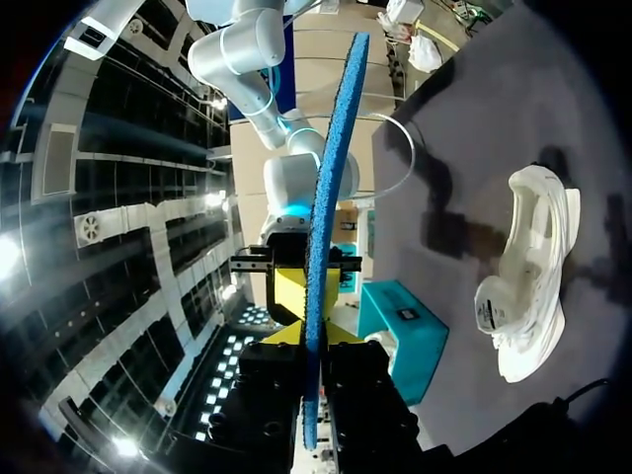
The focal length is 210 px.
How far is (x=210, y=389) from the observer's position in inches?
170.27

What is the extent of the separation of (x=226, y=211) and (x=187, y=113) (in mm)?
3909

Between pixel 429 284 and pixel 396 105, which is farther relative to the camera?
pixel 396 105

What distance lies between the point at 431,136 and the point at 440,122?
0.197 feet

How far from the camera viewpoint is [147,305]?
364.4 cm

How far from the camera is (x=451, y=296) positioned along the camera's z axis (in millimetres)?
400

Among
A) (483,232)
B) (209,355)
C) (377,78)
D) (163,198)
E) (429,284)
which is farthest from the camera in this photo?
(209,355)

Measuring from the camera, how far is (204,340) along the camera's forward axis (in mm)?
5683

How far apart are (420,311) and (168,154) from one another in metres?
6.653

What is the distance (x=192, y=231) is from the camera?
5869mm

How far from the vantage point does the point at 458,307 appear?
0.368 m

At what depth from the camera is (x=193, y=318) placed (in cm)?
541.5

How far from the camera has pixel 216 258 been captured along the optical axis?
7.032 metres

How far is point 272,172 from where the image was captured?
1.119ft

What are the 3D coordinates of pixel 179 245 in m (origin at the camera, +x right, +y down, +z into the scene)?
(-3.971, 0.101, 5.234)

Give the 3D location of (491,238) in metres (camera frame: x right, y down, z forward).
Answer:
(0.320, -0.006, 0.277)

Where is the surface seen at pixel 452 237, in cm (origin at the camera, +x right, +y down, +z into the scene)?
(31.8, -1.0, 40.4)

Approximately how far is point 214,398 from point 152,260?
13.416ft

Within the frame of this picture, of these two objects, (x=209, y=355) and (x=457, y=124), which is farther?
(x=209, y=355)

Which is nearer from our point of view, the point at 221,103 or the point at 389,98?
the point at 389,98

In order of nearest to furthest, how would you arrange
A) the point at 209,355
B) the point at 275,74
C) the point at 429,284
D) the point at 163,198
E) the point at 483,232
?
the point at 483,232 < the point at 429,284 < the point at 275,74 < the point at 163,198 < the point at 209,355

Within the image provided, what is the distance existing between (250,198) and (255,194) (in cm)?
8.2

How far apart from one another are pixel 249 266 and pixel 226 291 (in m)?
8.368
